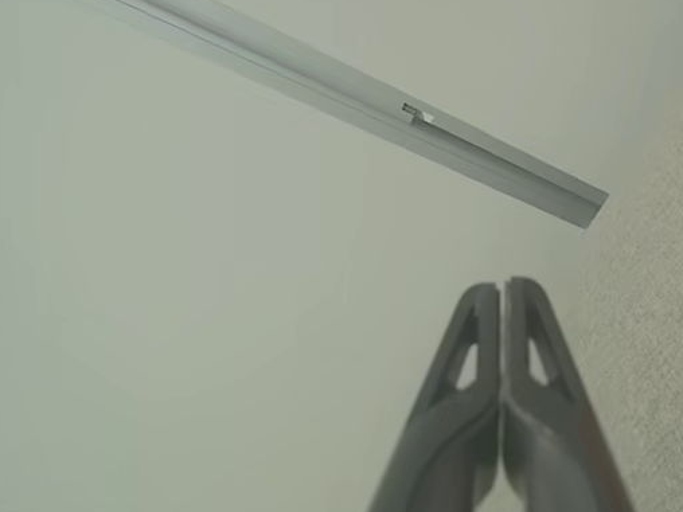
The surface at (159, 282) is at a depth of 90.8 cm.
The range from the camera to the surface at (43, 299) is 94.6 cm.
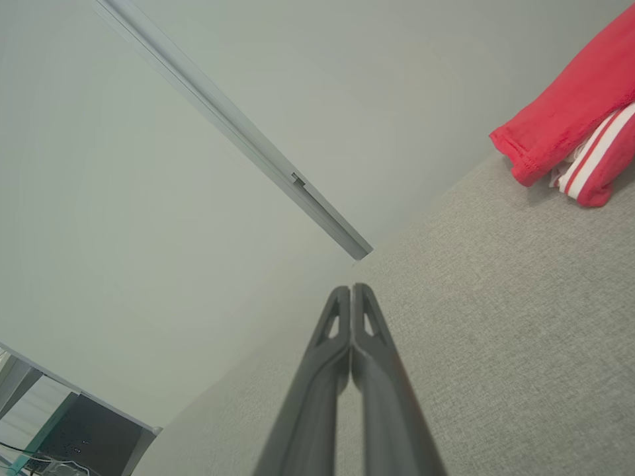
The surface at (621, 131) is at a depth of 20.4 cm.
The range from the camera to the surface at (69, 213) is 83.9 cm.
